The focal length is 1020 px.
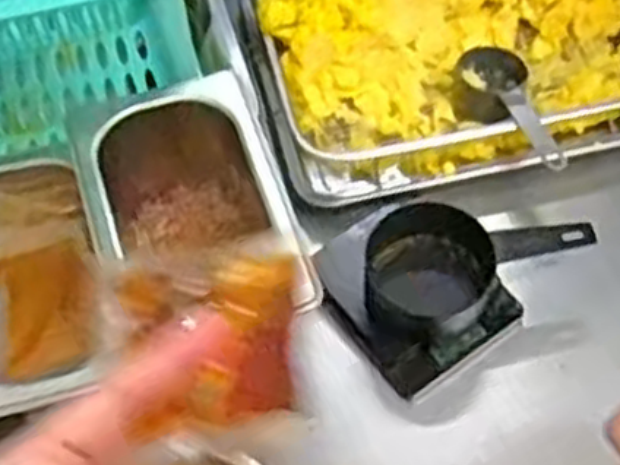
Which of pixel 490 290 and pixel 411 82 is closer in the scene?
pixel 490 290

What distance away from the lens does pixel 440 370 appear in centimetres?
69.4

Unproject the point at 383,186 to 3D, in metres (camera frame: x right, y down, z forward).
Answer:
(0.056, -0.035, 0.764)

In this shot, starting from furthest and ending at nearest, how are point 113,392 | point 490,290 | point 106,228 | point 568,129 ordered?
1. point 568,129
2. point 490,290
3. point 106,228
4. point 113,392

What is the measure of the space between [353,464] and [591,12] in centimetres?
40.5

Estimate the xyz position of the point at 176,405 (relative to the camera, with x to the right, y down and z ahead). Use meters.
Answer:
(-0.049, 0.064, 0.386)

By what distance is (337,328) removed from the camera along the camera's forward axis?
0.685 meters

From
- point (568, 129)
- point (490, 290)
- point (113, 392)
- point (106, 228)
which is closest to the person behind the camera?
point (113, 392)

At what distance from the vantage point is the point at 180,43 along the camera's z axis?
0.670m

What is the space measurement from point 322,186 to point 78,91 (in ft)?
0.677

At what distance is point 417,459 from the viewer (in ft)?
2.218

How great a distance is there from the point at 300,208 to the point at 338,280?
7.5cm

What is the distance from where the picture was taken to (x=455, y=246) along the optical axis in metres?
0.699

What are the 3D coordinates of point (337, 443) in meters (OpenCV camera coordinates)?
(0.018, 0.139, 0.674)

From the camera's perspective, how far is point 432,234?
69.7cm

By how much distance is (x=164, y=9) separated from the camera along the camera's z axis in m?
0.641

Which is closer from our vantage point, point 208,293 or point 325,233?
point 208,293

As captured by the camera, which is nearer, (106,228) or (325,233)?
(106,228)

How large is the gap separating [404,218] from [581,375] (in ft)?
0.535

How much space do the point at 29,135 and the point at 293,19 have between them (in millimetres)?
216

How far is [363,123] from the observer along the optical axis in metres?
0.777

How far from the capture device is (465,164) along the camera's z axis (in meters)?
0.744
